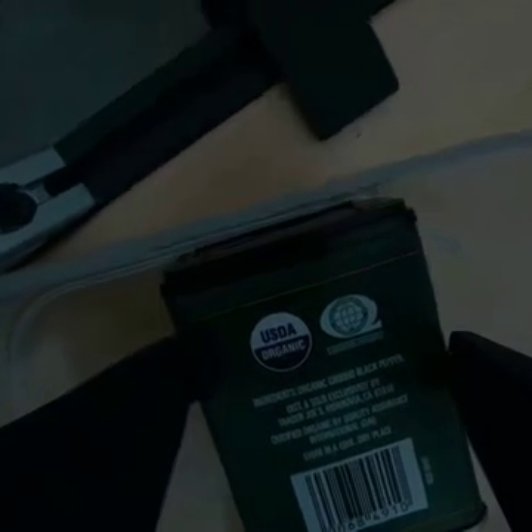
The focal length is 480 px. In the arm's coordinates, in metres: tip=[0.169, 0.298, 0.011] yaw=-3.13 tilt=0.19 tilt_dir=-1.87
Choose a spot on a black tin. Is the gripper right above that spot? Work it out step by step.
Black tin: at (321, 386)
Where the gripper would land: (328, 350)
Gap right in the image ~ -0.004 m
Gap up in the image ~ -0.003 m
Image right, in the arm's axes = (cos(yaw), sin(yaw)) = (cos(-3.13), sin(-3.13)) = (-1.000, -0.012)
Image up, in the arm's axes = (-sin(yaw), cos(yaw)) = (0.012, -1.000)
Move = gap right * image right + gap up * image up = -0.004 * (-1.000, -0.012) + (-0.003) * (0.012, -1.000) = (0.004, 0.003) m
Target = tip + move = (0.169, 0.298) + (0.004, 0.003) = (0.173, 0.301) m
Length of the move = sqrt(0.004**2 + 0.003**2) = 0.005 m
Lined up (within 0.02 m)? 0.005 < 0.02, so yes
